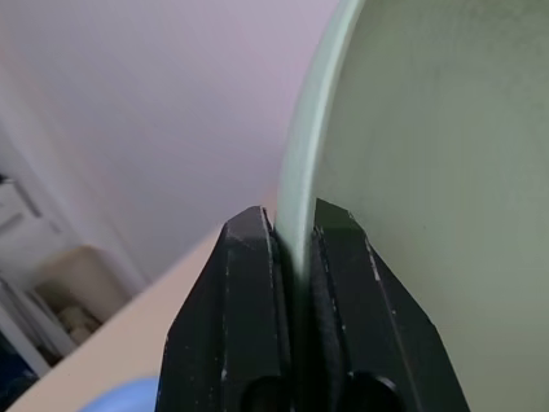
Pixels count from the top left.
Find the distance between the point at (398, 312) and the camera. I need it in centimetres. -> 6.8
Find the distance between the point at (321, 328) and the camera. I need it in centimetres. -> 6.9
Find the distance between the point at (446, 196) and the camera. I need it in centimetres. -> 14.1
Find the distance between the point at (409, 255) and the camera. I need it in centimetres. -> 12.6
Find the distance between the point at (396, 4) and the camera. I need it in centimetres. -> 12.1
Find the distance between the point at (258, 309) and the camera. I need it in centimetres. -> 6.6
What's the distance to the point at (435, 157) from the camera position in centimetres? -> 13.9
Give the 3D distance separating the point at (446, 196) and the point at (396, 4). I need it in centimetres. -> 5.2
